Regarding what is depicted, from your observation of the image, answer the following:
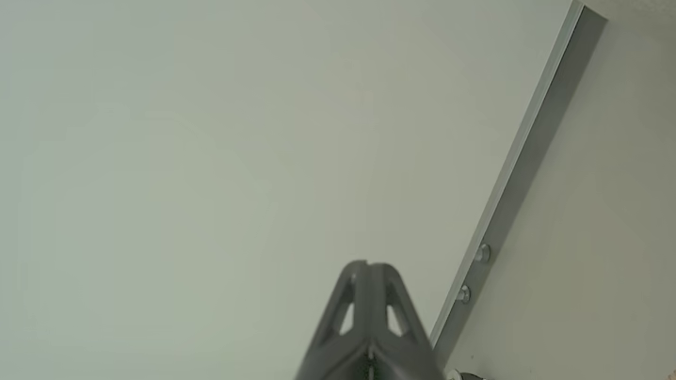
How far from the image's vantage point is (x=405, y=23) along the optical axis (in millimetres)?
651

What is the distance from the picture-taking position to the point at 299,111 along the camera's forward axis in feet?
2.232

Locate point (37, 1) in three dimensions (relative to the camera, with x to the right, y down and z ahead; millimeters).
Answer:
(-340, -213, 549)

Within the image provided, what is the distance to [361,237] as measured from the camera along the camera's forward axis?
79.7cm

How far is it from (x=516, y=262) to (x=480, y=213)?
115mm

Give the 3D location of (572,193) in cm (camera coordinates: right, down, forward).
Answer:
(36.7, 0.4, 71.2)

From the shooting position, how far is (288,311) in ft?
2.769

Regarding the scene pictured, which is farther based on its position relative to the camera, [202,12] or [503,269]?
[503,269]

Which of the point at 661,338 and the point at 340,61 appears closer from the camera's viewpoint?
the point at 661,338

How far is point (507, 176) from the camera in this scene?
30.96 inches

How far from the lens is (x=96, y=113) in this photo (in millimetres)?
619

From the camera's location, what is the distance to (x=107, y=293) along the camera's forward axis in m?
0.747

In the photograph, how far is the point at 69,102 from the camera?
60.6 cm

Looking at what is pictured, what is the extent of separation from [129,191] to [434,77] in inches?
18.53

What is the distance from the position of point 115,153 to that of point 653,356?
737 millimetres

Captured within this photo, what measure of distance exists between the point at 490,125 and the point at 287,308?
47.5 cm

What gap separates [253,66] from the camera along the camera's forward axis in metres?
0.637

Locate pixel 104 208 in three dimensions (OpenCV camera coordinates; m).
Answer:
(-0.336, 0.027, 0.682)

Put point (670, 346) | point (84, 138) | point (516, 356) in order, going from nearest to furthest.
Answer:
1. point (670, 346)
2. point (84, 138)
3. point (516, 356)

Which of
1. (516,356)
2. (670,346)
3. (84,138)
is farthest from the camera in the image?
(516,356)

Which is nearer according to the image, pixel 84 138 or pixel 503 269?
pixel 84 138

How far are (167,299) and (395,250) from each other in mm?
402
